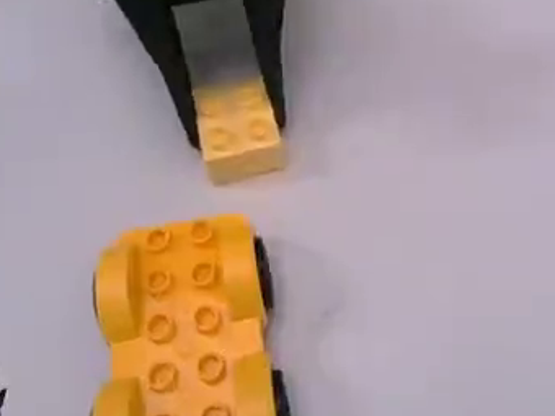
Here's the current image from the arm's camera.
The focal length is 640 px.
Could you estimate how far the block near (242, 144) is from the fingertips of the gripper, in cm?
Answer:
~16.7 cm
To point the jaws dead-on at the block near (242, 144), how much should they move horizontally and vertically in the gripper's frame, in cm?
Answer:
2.4 cm to the left, 4.8 cm down
